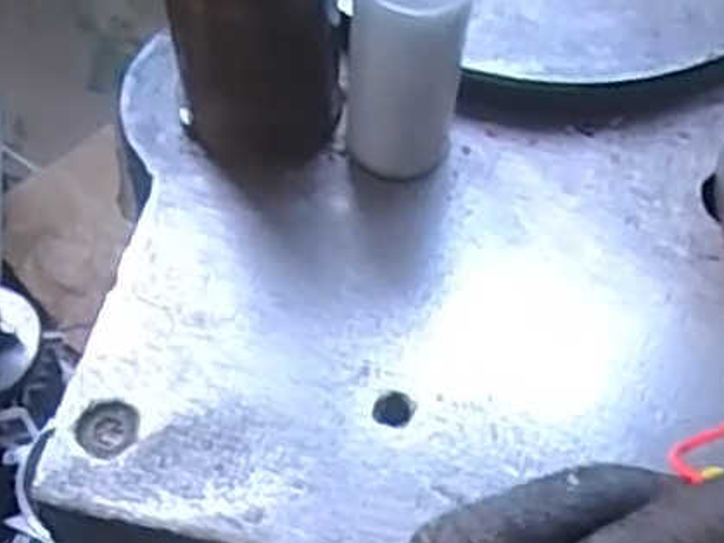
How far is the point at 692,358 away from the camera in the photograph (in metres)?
0.43

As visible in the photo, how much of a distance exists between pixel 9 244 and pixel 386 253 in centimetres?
54.9

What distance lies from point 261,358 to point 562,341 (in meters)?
0.11

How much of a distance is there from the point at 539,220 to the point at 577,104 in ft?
0.20

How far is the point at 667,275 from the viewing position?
0.45 metres

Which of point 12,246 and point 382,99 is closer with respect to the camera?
point 382,99

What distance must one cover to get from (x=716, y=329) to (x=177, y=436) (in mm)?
203

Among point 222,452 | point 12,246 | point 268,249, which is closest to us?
point 222,452

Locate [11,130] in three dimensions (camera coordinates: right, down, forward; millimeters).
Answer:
(-310, -122, 1072)

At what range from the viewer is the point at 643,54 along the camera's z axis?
19.44 inches

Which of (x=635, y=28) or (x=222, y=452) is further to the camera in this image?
(x=635, y=28)

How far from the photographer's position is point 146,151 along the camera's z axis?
488 mm

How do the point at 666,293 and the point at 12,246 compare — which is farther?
the point at 12,246

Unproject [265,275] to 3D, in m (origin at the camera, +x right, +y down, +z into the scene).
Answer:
(-0.037, 0.002, 0.455)

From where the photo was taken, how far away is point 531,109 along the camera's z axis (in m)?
0.50

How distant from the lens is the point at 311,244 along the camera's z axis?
18.37 inches

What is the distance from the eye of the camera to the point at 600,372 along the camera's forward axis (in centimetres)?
43.3

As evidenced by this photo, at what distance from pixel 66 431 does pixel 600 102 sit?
25.3 centimetres

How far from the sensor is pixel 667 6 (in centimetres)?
50.6

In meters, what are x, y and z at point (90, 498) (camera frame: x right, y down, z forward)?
(-0.094, 0.079, 0.404)

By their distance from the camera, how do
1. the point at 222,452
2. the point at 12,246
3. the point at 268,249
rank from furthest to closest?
the point at 12,246 > the point at 268,249 > the point at 222,452

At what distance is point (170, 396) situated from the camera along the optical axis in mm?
426

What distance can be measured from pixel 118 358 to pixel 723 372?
22.2cm
